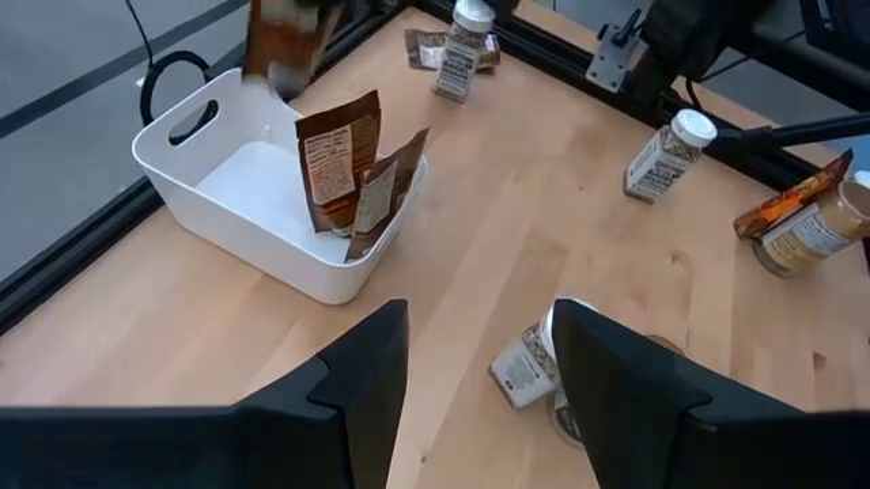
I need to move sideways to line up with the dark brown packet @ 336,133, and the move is 8 cm left.
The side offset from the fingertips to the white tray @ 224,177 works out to 21 cm left.
